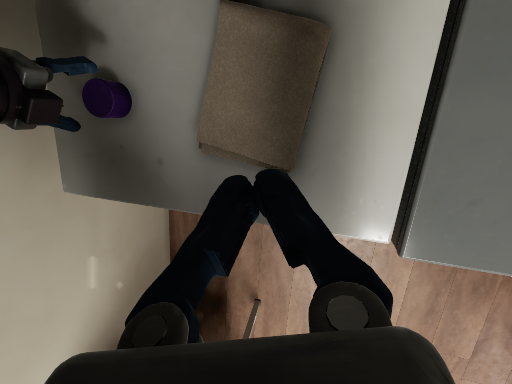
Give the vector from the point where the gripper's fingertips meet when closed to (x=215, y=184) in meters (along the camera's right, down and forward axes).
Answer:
(-0.068, -0.012, 0.311)

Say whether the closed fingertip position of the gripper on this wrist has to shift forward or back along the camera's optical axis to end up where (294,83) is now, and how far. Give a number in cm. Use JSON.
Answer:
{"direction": "forward", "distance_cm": 22.3}

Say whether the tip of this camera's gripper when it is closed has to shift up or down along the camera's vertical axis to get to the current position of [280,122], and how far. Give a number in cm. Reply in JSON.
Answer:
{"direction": "up", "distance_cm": 9.6}

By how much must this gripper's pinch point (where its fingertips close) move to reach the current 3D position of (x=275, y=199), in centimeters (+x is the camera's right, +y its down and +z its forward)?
(0.7, 0.4, -2.2)

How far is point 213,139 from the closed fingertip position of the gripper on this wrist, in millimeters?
285

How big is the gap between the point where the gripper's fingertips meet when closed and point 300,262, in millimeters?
43

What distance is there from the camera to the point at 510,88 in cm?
31.4

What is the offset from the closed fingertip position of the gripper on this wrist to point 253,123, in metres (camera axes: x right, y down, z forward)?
(-0.004, -0.097, 0.250)

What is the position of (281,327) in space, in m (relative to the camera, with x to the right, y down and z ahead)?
(0.149, 0.789, 1.527)

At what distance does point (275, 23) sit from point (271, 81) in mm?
68

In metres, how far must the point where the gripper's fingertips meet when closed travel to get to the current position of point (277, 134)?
0.26

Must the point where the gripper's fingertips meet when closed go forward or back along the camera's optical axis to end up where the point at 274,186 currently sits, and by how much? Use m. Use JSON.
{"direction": "back", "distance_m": 0.019}

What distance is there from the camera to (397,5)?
12.45 inches

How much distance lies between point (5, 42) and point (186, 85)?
57.3cm

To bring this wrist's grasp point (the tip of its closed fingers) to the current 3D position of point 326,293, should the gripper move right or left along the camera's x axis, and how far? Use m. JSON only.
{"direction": "right", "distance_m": 0.017}

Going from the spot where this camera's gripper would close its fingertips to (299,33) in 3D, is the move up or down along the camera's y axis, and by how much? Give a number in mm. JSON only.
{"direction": "up", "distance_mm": 197}

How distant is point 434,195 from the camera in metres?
0.36

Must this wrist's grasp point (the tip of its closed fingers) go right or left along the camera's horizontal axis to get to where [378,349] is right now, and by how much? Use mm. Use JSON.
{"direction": "right", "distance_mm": 18}

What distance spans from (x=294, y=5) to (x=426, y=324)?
61.73 inches

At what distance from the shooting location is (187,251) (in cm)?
9.1
